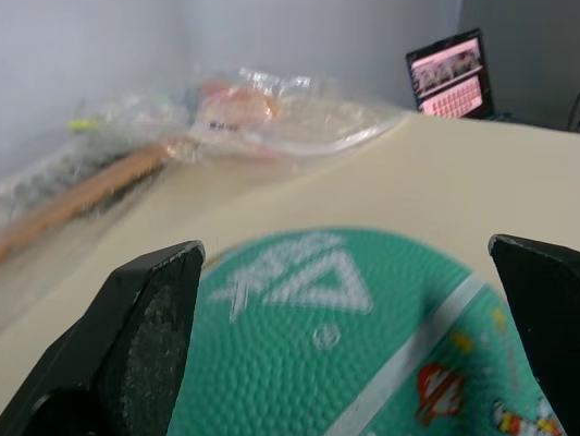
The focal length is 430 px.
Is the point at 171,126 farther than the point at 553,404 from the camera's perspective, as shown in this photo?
Yes

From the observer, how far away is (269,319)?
0.355ft

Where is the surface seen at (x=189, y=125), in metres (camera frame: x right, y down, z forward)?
(-0.117, -0.108, 0.504)

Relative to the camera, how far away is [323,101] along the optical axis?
1.888 ft

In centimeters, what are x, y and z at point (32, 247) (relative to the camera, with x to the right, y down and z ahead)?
(-22.9, 2.6, 38.5)

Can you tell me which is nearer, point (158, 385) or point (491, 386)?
point (158, 385)

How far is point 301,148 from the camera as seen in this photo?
0.477 metres

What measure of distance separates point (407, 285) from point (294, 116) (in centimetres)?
45.0

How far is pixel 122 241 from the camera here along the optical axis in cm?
39.0

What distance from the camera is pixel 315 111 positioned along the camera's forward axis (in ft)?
1.814

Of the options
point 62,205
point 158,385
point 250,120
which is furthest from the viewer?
point 250,120

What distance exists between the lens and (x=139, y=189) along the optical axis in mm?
454

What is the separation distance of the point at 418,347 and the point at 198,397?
0.052m

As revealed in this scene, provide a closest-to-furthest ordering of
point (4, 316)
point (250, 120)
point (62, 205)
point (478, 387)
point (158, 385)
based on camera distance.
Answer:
point (158, 385) < point (478, 387) < point (4, 316) < point (62, 205) < point (250, 120)

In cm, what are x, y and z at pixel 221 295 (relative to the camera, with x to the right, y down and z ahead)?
(-1.9, 2.1, 11.9)

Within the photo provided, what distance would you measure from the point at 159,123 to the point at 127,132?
0.045 meters

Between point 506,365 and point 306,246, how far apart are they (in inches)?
2.43

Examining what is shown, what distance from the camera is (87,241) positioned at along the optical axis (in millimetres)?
392

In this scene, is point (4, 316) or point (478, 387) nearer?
point (478, 387)

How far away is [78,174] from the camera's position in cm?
47.3

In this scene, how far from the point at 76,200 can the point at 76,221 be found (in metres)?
0.024

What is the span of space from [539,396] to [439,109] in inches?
37.42

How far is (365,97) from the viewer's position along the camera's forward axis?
0.609 meters
